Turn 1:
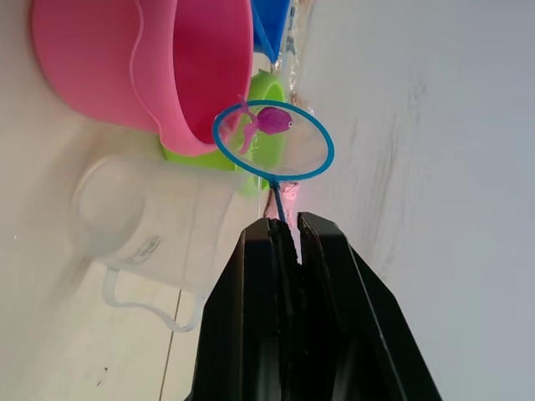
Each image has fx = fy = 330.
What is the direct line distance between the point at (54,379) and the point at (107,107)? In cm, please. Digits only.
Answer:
18
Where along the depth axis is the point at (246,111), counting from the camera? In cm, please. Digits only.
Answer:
20
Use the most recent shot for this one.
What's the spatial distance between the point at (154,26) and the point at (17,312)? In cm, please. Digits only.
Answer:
16
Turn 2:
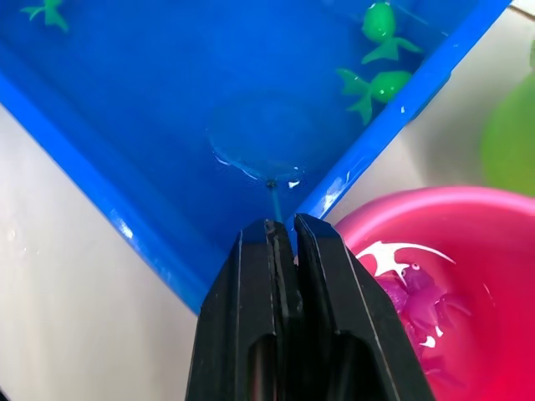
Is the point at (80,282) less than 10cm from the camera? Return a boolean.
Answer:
False
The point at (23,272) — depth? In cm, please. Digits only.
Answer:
19
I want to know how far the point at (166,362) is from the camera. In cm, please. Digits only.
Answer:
17
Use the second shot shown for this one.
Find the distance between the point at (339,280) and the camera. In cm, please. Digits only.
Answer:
6
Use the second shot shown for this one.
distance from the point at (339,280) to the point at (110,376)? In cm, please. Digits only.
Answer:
17
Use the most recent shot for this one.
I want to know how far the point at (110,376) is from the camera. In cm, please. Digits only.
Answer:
17
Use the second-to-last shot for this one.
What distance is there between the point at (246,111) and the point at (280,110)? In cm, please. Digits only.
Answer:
2
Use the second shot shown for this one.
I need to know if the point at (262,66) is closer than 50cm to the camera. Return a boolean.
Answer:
True
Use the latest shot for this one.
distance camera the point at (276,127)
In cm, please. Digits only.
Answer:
18
